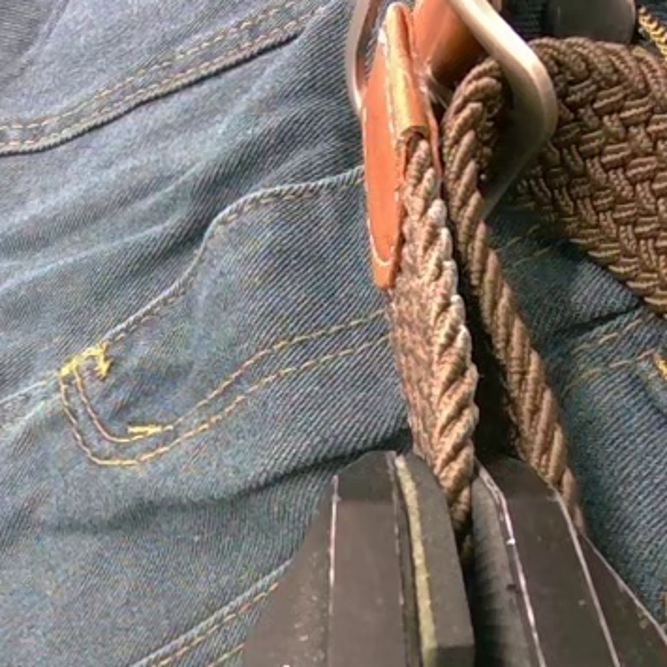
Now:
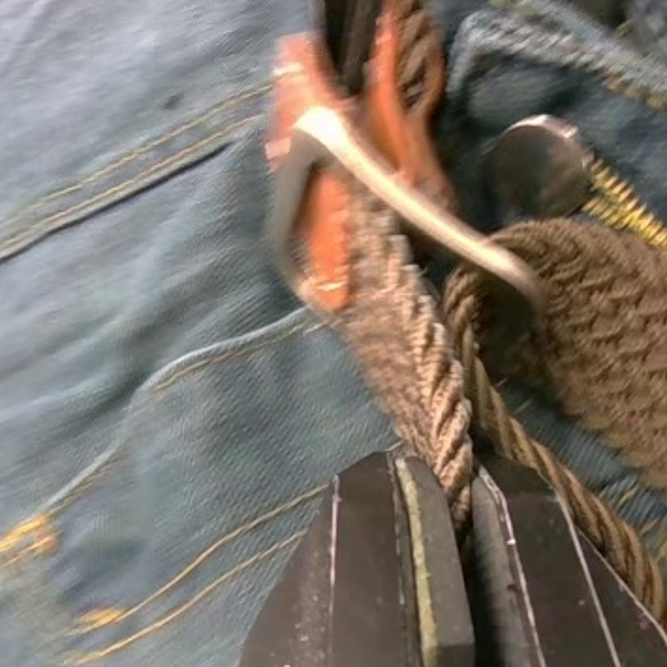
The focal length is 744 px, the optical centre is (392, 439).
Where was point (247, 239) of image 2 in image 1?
[322, 100]
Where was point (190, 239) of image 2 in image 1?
[270, 101]
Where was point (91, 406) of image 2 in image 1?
[161, 246]
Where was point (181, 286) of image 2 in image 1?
[256, 140]
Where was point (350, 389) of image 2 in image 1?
hidden
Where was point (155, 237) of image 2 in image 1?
[237, 104]
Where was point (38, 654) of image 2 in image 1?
[87, 461]
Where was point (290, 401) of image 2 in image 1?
[345, 236]
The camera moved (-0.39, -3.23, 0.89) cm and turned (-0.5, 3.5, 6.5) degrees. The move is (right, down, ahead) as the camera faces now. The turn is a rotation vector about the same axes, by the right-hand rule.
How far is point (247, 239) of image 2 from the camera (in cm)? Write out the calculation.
In image 1: (322, 100)
Lens distortion: small
With the camera's turn undone = (322, 100) rotated by (0.5, -3.5, -6.5) degrees = (237, 102)
Parallax in y = 102 - 239 = -137 px
Pixels from centre = 102 - 439 = -337 px
Depth = (focal length · move down - pixels from centre · move ahead) / parallax = (744 · (-3.23) - (-337) · 0.89) / (-137) = (-2403.12 - (-299.93)) / (-137) = -2103.19 / (-137) = 15.4 cm
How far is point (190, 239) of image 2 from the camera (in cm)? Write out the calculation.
In image 1: (270, 101)
Lens distortion: small
With the camera's turn undone = (270, 101) rotated by (0.5, -3.5, -6.5) degrees = (184, 107)
Parallax in y = 107 - 239 = -132 px
Pixels from centre = 107 - 439 = -332 px
Depth = (focal length · move down - pixels from centre · move ahead) / parallax = (744 · (-3.23) - (-332) · 0.89) / (-132) = (-2403.12 - (-295.48)) / (-132) = -2107.64 / (-132) = 16.0 cm
